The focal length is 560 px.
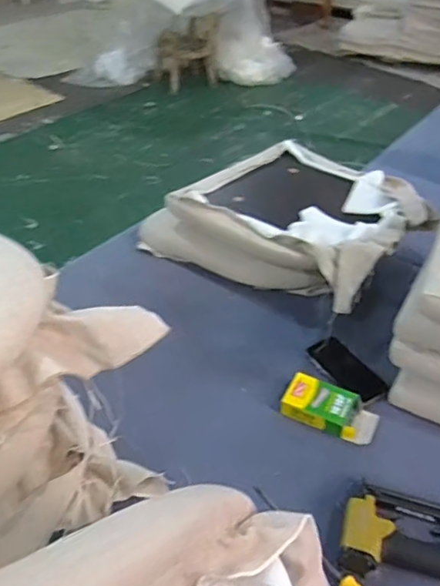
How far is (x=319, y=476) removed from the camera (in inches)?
34.51

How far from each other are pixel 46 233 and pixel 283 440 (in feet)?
6.942

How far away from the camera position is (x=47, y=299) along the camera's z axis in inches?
27.10

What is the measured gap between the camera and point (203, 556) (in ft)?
1.421

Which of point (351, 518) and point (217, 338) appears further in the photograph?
point (217, 338)

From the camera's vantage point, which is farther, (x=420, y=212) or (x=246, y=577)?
(x=420, y=212)

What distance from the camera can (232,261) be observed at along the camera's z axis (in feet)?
4.120

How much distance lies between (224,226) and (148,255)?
226mm

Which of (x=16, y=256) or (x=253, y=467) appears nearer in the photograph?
(x=16, y=256)

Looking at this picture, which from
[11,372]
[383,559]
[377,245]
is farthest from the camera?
[377,245]

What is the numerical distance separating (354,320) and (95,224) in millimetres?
1884

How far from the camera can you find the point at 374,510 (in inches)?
31.73

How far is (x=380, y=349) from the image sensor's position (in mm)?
1084

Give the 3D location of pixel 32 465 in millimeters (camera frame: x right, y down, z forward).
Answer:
(-234, 216, 704)

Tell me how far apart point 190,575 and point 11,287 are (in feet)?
1.207

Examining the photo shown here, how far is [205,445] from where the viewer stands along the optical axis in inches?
36.59

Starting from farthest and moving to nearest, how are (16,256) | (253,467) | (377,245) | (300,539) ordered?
(377,245)
(253,467)
(16,256)
(300,539)

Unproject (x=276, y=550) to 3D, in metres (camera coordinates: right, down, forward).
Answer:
(0.048, 0.220, 0.482)

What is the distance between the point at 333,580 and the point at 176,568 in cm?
45.9

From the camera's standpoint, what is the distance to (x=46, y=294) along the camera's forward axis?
69.0 cm

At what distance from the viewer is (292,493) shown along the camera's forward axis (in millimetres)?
856

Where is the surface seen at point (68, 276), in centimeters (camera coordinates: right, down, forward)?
(-33.2, -3.8, 122.1)

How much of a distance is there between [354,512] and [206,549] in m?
0.414
